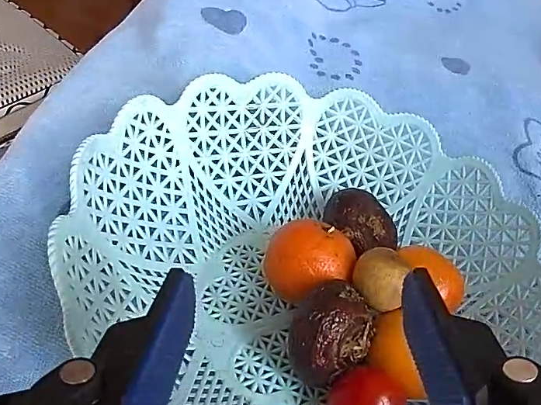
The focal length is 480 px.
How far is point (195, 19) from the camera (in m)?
0.305
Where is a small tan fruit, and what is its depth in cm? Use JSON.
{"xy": [379, 273], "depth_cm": 18.2}
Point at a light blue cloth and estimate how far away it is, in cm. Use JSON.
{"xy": [465, 52], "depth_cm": 45.0}
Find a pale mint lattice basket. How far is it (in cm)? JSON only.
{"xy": [189, 185], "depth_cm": 22.0}
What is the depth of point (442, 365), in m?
0.084
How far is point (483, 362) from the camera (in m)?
0.079
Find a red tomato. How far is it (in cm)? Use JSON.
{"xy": [366, 403], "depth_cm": 15.2}
